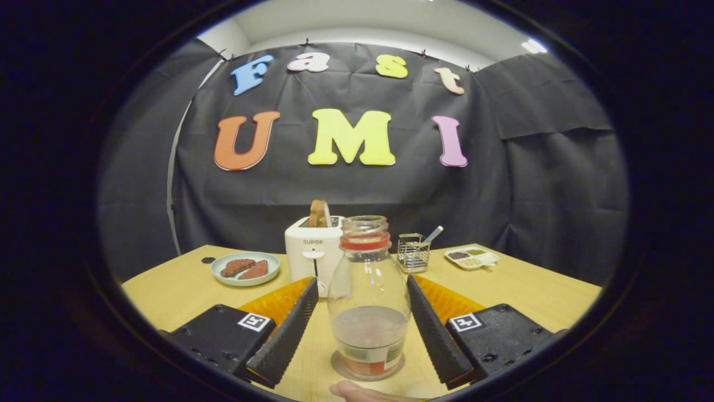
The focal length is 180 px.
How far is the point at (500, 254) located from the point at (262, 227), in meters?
Approximately 0.867 m.

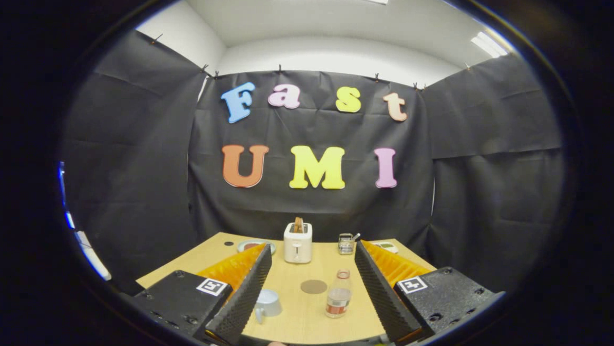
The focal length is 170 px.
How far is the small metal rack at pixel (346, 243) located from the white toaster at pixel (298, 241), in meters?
Approximately 0.256 m.

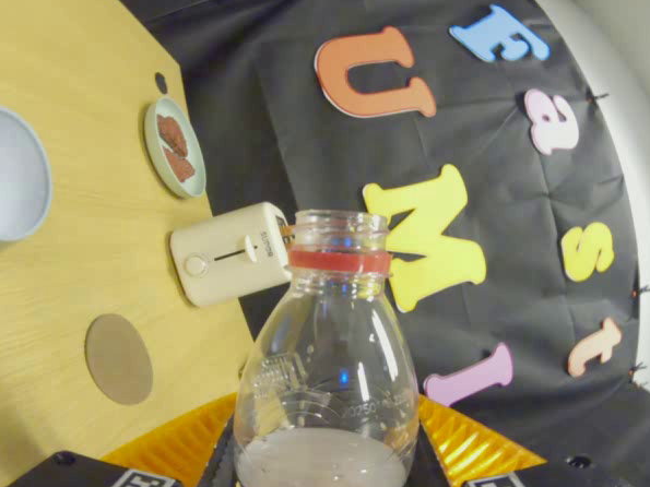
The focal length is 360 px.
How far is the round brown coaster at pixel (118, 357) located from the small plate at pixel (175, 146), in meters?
Approximately 0.427 m.

